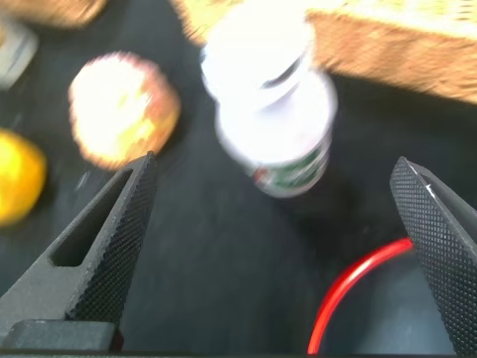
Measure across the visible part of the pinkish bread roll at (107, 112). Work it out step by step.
Physical size ~ 7.5 cm
Endpoints: (73, 127), (169, 87)
Size in pixels = sqrt((169 - 73)**2 + (127 - 87)**2) = 104 px
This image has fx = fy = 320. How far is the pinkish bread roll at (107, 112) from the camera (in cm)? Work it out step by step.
Distance = focal length * physical size / size in pixels = 320 * 7.5 / 104 = 23.1 cm
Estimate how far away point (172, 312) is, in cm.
22.7
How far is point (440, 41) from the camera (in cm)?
17.4
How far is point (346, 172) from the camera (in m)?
0.226
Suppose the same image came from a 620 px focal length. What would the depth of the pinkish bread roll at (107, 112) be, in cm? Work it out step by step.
Distance = focal length * physical size / size in pixels = 620 * 7.5 / 104 = 44.7 cm
